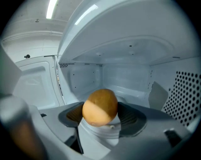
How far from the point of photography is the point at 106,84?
0.343 meters

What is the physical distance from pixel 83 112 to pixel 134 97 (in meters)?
0.260

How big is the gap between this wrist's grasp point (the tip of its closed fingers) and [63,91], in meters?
0.154

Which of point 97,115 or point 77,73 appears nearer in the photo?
point 97,115

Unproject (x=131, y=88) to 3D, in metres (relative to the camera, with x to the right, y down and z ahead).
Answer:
(0.187, 0.055, 0.251)

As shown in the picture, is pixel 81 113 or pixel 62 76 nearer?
pixel 81 113

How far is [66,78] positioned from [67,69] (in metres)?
0.038

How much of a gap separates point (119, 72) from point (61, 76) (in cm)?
29.5

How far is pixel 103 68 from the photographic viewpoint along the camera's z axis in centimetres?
32.7

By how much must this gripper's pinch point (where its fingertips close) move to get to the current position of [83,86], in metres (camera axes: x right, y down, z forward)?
(-0.085, -0.017, 0.143)

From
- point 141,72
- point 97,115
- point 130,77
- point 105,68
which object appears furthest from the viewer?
point 105,68

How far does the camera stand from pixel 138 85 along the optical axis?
22.5cm

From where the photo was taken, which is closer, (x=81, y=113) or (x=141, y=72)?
(x=81, y=113)

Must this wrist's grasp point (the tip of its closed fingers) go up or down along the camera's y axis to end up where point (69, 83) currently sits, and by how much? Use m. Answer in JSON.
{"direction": "up", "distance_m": 0.037}

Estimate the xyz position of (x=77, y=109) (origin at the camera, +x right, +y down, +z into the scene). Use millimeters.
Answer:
(-35, 47, 62)

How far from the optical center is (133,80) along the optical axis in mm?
240

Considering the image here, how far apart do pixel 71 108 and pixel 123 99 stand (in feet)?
0.731

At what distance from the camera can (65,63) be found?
5.96 inches

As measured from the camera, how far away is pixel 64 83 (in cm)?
16.0

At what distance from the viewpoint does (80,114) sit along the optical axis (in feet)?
0.223

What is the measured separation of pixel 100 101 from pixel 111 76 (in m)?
0.256

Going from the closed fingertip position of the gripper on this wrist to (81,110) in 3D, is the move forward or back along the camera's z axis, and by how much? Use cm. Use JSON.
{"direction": "back", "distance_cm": 3.3}

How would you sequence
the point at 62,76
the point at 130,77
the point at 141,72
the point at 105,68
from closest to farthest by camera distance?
the point at 62,76 → the point at 141,72 → the point at 130,77 → the point at 105,68

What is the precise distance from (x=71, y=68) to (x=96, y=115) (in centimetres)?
19.1

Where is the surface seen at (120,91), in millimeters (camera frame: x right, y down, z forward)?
(129, 74, 285)

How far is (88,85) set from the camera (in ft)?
0.917

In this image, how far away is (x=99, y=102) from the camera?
73 millimetres
